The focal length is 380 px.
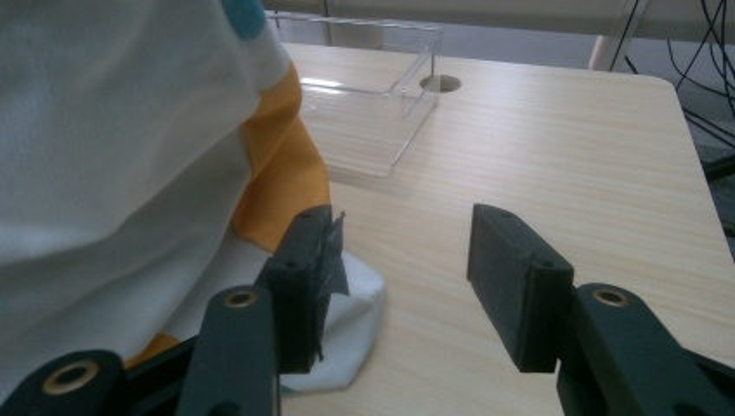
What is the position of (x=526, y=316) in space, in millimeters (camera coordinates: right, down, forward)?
(31, 21, 73)

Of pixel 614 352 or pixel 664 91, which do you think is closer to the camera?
pixel 614 352

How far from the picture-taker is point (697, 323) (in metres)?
0.216

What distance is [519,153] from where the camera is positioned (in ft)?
1.139

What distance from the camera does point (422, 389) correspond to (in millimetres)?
203

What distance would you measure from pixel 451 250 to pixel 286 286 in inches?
8.38

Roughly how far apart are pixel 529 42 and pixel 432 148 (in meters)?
2.068

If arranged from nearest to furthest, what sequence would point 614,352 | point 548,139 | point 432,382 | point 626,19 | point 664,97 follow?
1. point 614,352
2. point 432,382
3. point 548,139
4. point 664,97
5. point 626,19

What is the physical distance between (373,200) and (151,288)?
18.7cm

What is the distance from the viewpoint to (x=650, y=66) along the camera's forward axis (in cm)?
161.2

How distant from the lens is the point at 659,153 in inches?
13.02

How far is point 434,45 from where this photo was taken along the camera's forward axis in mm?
359

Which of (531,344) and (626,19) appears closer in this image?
(531,344)

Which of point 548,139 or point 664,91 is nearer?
point 548,139

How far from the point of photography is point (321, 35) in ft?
1.497

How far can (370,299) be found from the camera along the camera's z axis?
215 mm

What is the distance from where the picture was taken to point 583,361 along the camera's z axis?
6.7 centimetres

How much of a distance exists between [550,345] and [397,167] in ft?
0.916

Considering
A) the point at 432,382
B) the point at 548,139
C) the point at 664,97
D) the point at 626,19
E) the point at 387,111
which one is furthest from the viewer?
the point at 626,19

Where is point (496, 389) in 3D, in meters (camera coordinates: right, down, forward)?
(0.069, 0.096, 0.199)

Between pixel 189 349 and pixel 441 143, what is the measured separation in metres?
0.333

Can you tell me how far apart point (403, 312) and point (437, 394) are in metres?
0.052

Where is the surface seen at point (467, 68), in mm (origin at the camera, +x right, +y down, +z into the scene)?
(129, -181, 485)
